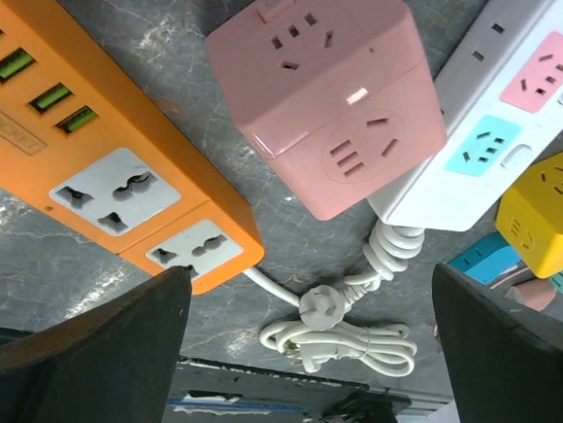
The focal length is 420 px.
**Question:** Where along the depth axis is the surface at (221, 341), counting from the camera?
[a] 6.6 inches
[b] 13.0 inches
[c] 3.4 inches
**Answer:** [b]

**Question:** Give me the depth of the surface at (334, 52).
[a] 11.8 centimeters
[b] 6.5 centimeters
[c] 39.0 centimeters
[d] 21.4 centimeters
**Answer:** [a]

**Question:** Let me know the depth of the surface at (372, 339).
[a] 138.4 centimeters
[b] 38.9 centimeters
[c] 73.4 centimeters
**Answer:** [b]

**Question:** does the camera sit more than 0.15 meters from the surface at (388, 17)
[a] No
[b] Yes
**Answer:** [a]

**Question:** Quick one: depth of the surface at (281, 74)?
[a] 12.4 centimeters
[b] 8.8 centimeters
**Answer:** [a]

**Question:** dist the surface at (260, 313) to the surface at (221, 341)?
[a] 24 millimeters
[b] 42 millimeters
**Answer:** [b]

